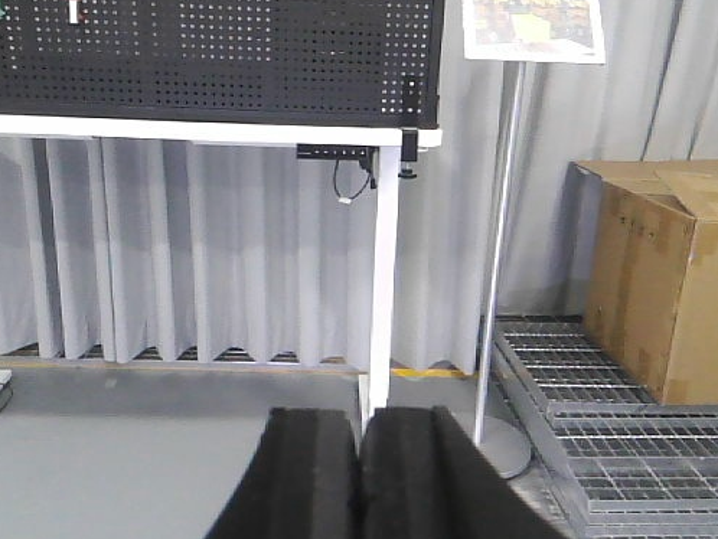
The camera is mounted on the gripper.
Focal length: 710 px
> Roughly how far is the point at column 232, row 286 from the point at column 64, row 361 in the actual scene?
Close to 54 centimetres.
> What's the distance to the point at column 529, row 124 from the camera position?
I'd estimate 206 centimetres.
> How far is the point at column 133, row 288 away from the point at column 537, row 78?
129 centimetres
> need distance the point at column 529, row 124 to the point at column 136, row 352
Roughly 133 centimetres in a straight line.
